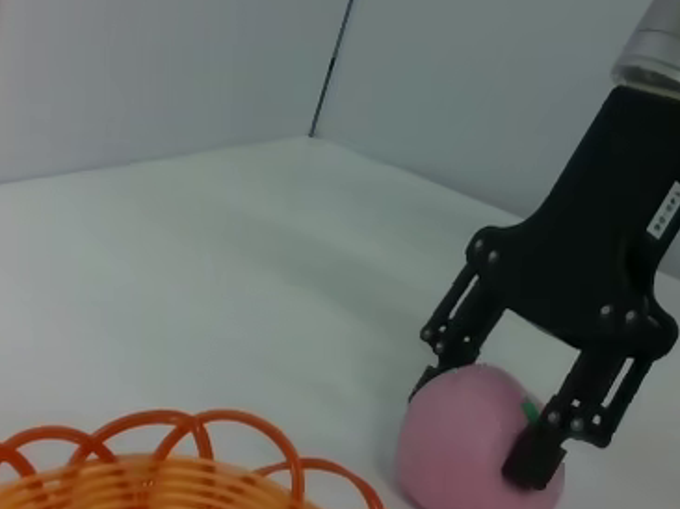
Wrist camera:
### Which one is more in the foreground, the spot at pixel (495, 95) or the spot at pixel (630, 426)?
the spot at pixel (630, 426)

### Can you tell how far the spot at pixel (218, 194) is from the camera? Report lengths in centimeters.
71.9 cm

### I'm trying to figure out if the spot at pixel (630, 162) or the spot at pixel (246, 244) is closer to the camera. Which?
the spot at pixel (630, 162)

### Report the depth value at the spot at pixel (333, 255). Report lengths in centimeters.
67.4 cm

